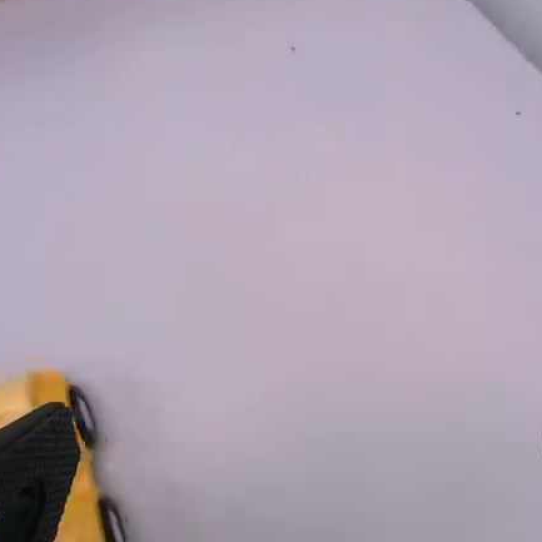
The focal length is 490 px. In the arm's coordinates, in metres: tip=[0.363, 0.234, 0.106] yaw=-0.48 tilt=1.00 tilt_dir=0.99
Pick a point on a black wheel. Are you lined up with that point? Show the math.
Black wheel: at (81, 409)
Where the gripper would land if lowered straight down: (258, 491)
Offset right in the picture ≈ -0.078 m
Offset up in the picture ≈ 0.028 m
Picture right, in the arm's axes = (cos(yaw), sin(yaw)) = (cos(-0.48), sin(-0.48)) = (0.887, -0.462)
Picture up, in the arm's axes = (-sin(yaw), cos(yaw)) = (0.462, 0.887)
Move = offset right × picture right + offset up × picture up = -0.078 × (0.887, -0.462) + 0.028 × (0.462, 0.887) = (-0.056, 0.061) m
New position = tip + move = (0.363, 0.234) + (-0.056, 0.061) = (0.307, 0.295) m
Length of the move = √((-0.056)² + 0.061²) = 0.083 m
Lined up (within 0.02 m)? 0.083 ≥ 0.02, so no
